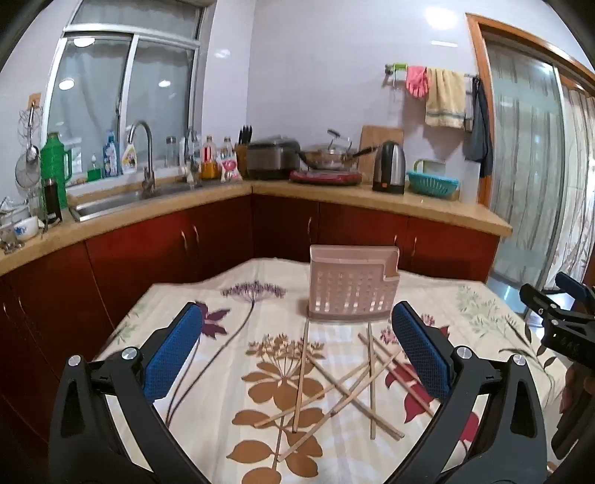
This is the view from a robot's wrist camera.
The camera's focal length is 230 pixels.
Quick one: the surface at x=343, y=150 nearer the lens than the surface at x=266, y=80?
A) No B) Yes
B
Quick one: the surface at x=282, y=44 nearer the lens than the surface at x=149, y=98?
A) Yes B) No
B
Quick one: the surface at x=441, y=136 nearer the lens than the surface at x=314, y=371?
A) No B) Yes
A
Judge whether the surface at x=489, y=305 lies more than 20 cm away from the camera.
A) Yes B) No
A
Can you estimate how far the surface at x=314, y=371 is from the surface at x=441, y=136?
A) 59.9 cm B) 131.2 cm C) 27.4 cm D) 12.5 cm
B
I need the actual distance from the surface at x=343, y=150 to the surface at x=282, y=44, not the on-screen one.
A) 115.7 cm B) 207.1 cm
A
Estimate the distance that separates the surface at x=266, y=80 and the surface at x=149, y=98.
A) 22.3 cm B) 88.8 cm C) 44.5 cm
B
